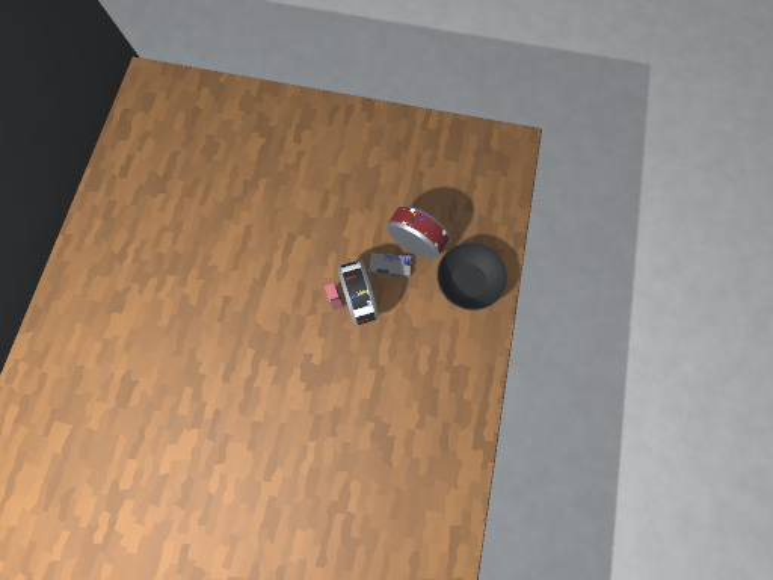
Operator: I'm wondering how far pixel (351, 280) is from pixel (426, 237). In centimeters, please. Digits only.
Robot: 11
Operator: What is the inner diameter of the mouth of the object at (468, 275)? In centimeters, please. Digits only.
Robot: 10
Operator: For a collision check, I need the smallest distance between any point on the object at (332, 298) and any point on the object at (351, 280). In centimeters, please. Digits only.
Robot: 1
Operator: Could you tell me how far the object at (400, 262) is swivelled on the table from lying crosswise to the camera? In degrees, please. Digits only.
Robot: 5
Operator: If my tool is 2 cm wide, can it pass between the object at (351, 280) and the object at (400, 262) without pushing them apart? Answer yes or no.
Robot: no
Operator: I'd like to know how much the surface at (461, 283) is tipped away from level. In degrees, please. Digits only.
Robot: 1
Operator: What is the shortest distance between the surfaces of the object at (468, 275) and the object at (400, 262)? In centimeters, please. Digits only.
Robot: 4
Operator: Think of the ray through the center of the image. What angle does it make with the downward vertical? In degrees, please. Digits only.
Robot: 14
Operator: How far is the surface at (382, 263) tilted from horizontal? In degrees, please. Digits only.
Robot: 1
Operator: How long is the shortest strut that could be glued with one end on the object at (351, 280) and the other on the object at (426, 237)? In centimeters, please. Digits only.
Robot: 6
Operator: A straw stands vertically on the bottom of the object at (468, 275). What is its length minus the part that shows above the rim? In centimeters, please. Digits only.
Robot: 3
